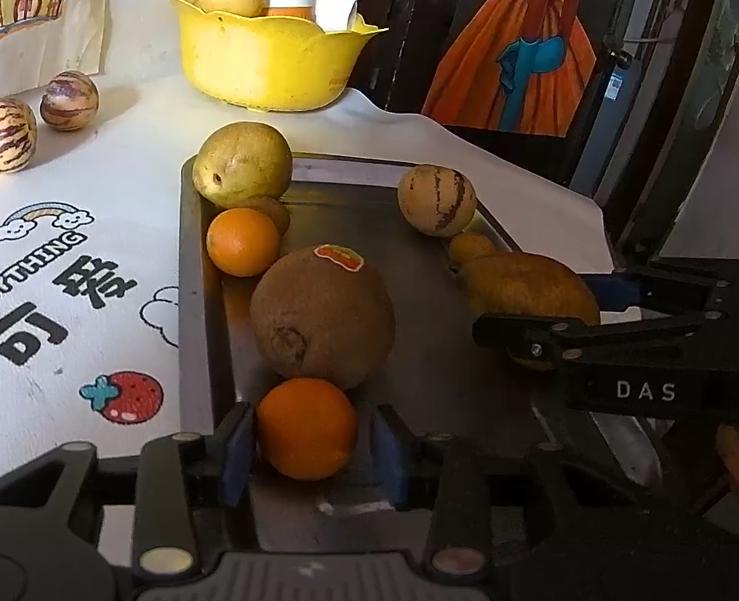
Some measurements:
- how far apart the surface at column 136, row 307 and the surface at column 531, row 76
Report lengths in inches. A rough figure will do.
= 41
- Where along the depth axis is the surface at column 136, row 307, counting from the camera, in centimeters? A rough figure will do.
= 20
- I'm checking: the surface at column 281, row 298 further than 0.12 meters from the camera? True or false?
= true
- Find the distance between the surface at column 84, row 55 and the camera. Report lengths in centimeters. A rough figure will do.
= 35
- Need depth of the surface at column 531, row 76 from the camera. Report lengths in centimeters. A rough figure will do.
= 99
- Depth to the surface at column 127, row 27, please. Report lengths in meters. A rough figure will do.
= 0.39
